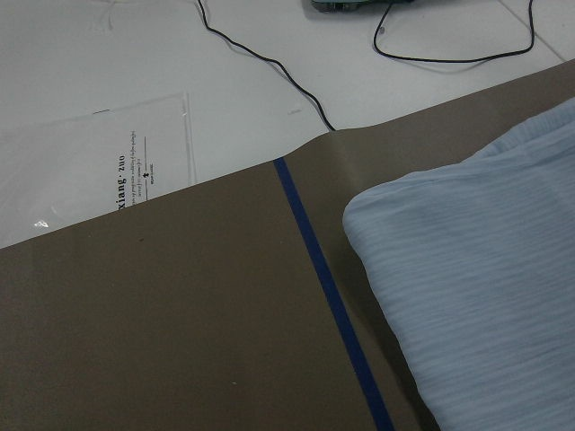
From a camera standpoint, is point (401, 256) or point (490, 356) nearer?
point (490, 356)

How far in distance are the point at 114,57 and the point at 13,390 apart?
1.745 ft

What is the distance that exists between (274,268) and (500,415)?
177 mm

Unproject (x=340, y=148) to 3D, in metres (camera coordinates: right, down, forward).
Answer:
(0.047, -0.062, 0.374)

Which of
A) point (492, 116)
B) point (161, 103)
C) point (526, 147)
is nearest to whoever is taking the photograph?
point (526, 147)

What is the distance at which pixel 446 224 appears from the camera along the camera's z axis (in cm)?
31.1

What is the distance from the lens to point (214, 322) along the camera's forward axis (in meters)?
0.310

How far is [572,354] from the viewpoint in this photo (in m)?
0.266

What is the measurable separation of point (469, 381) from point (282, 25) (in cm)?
57.6

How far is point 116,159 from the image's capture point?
0.546 meters

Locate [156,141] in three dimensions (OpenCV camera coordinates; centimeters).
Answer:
(-17.4, -10.2, 55.5)

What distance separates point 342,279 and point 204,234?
0.121 meters

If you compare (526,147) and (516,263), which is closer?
(516,263)

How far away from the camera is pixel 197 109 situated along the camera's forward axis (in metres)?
0.578

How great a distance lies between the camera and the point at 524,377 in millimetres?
258

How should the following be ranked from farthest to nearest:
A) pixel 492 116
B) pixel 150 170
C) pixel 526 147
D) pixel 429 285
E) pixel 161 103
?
pixel 161 103 > pixel 150 170 > pixel 492 116 > pixel 526 147 > pixel 429 285

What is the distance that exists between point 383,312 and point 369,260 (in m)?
0.036

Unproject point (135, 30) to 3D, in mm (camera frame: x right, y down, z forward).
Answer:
(-254, -312, 695)

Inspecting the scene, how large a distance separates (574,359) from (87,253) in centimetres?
36.9

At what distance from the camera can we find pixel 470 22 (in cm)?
60.4

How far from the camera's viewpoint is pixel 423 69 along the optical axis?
56.8 centimetres

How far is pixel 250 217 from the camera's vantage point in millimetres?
354

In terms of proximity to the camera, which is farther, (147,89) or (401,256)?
(147,89)
